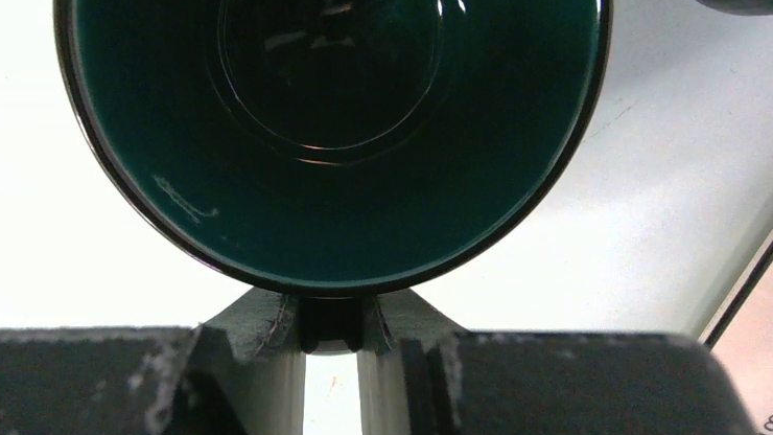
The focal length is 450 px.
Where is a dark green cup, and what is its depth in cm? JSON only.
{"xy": [334, 93], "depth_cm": 15.2}
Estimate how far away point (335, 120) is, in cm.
15.4
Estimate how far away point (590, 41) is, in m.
0.09
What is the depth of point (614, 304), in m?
0.23
